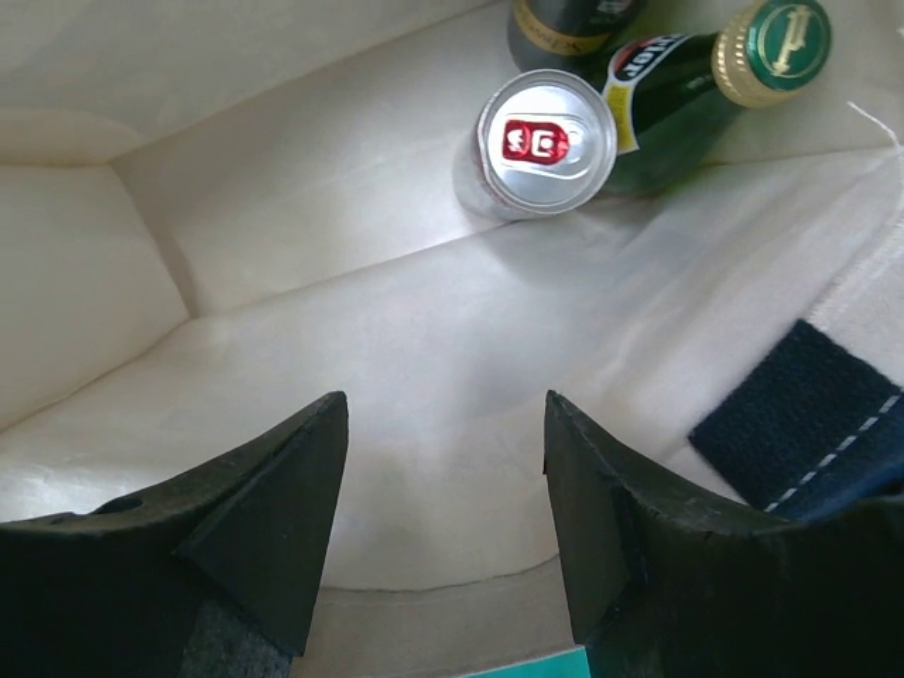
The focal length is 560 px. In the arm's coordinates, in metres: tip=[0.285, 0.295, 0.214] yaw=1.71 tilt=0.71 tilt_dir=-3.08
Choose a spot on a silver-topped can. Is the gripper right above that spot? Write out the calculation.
Silver-topped can: pixel (538, 154)
Going straight down, the gripper lands at: (438, 343)
Gap right in the picture ≈ 0.037 m
Gap up in the picture ≈ 0.076 m
Picture right, in the arm's axes = (cos(yaw), sin(yaw)) = (cos(1.71), sin(1.71)) = (-0.139, 0.990)
Picture up, in the arm's axes = (-sin(yaw), cos(yaw)) = (-0.990, -0.139)
Move = gap right × picture right + gap up × picture up = 0.037 × (-0.139, 0.990) + 0.076 × (-0.990, -0.139) = (-0.080, 0.026) m
Goal = tip + move = (0.285, 0.295) + (-0.080, 0.026) = (0.205, 0.321) m
Length of the move = √((-0.080)² + 0.026²) = 0.084 m
Lined up (within 0.02 m)? 0.084 ≥ 0.02, so no
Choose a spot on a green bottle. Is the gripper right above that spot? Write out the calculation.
Green bottle: pixel (675, 91)
Going straight down, the gripper lands at: (438, 343)
Gap right in the picture ≈ 0.085 m
Gap up in the picture ≈ 0.097 m
Picture right, in the arm's axes = (cos(yaw), sin(yaw)) = (cos(1.71), sin(1.71)) = (-0.139, 0.990)
Picture up, in the arm's axes = (-sin(yaw), cos(yaw)) = (-0.990, -0.139)
Move = gap right × picture right + gap up × picture up = 0.085 × (-0.139, 0.990) + 0.097 × (-0.990, -0.139) = (-0.108, 0.071) m
Goal = tip + move = (0.285, 0.295) + (-0.108, 0.071) = (0.177, 0.366) m
Length of the move = √((-0.108)² + 0.071²) = 0.129 m
Lined up (within 0.02 m)? 0.129 ≥ 0.02, so no
